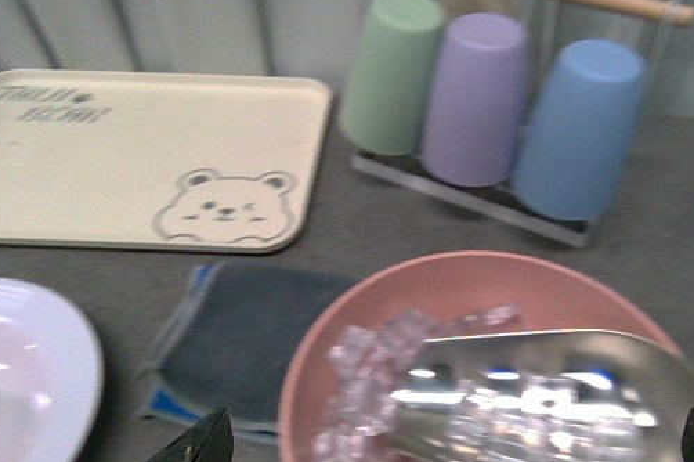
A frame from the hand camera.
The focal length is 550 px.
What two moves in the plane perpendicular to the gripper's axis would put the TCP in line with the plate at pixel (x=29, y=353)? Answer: 0.260 m left, 0.148 m down
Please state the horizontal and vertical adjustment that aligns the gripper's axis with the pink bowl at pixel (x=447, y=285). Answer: 0.019 m right, 0.086 m down
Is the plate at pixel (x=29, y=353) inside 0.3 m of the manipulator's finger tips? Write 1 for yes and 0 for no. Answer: 0
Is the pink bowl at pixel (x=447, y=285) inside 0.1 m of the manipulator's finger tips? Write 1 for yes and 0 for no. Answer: 0
